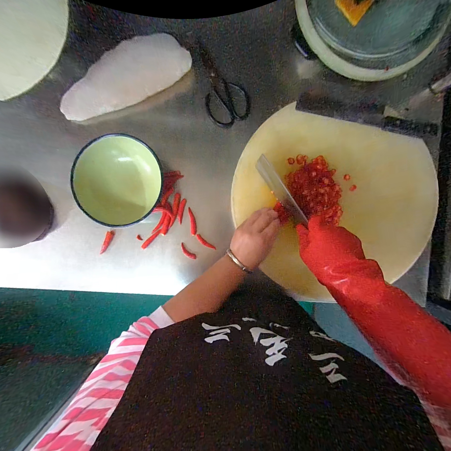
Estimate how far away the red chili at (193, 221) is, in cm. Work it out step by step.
Endpoints: (189, 207), (193, 235)
Real size ≈ 6.7 cm
Apparent size = sqrt((193 - 189)^2 + (235 - 207)^2) = 28 px
Focal length ≈ 200 px
Distance from the camera = focal length * real size / apparent size = 200 * 6.7 / 28 = 47.9 cm
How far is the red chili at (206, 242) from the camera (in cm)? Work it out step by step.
Endpoints: (196, 234), (214, 249)
Real size ≈ 5.6 cm
Apparent size = sqrt((214 - 196)^2 + (249 - 234)^2) = 23 px
Distance from the camera = focal length * real size / apparent size = 200 * 5.6 / 23 = 48.7 cm
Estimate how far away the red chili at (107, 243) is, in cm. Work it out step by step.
Endpoints: (111, 230), (102, 254)
Real size ≈ 6.0 cm
Apparent size = sqrt((111 - 102)^2 + (254 - 230)^2) = 26 px
Distance from the camera = focal length * real size / apparent size = 200 * 6.0 / 26 = 46.2 cm
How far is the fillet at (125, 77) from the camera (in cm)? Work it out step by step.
Endpoints: (60, 111), (185, 48)
Real size ≈ 30.6 cm
Apparent size = sqrt((185 - 60)^2 + (111 - 48)^2) = 140 px
Distance from the camera = focal length * real size / apparent size = 200 * 30.6 / 140 = 43.7 cm
